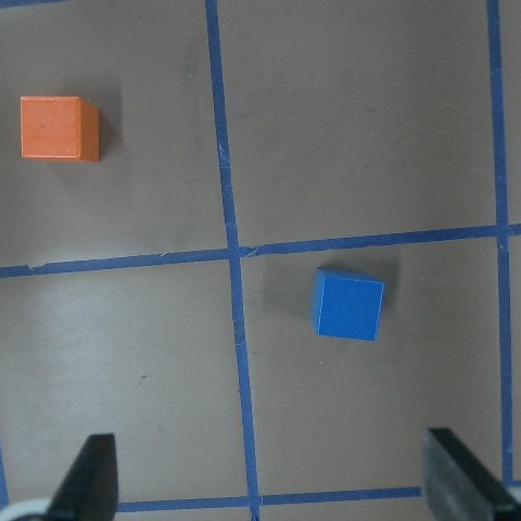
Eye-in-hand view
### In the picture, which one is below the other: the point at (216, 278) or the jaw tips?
the jaw tips

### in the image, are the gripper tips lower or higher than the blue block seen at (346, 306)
lower

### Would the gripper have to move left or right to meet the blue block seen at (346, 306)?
right

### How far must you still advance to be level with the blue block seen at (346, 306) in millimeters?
242

